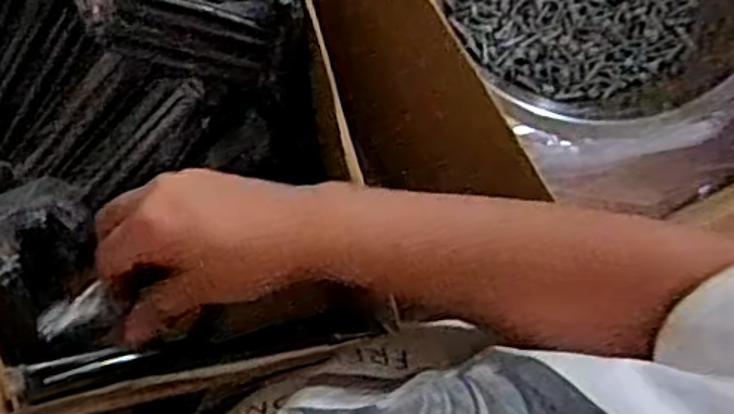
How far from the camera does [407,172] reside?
0.61m

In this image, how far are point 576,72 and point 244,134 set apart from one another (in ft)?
0.81

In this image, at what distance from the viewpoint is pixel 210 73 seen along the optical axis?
1.789ft

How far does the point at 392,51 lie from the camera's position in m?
0.57

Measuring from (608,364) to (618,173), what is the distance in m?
0.27

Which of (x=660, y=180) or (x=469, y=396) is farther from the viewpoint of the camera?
(x=660, y=180)

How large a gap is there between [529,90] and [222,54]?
226 millimetres

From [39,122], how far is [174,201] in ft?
0.48

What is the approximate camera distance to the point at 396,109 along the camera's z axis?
1.938ft

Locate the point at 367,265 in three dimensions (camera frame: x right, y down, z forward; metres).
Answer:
(-0.002, 0.027, 0.420)

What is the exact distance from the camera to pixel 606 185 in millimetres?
605

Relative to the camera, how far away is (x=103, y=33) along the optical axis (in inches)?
19.72

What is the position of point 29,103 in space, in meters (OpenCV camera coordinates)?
(-0.214, -0.065, 0.502)

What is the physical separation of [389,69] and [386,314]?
17.1cm

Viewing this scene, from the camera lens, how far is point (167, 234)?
418 mm

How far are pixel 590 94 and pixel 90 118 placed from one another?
1.156 ft

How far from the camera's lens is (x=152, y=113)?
0.54 m

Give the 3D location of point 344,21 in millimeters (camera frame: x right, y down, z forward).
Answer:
(-17, -132, 597)

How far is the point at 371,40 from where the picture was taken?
1.915 feet
